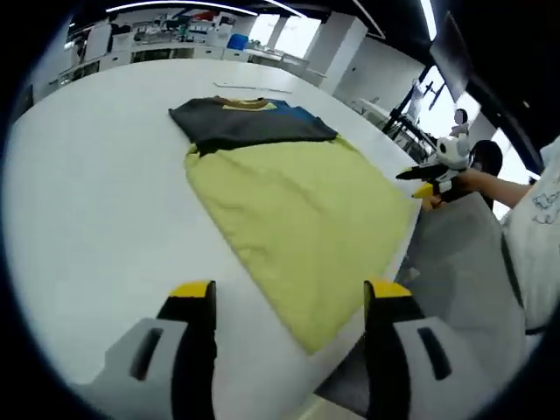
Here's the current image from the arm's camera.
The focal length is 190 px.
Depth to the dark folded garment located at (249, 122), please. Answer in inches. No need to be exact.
12 inches
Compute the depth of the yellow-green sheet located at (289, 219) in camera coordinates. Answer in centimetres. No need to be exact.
20 centimetres
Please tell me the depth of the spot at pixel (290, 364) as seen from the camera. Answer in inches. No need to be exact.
4 inches
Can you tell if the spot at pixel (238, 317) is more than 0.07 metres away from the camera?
yes
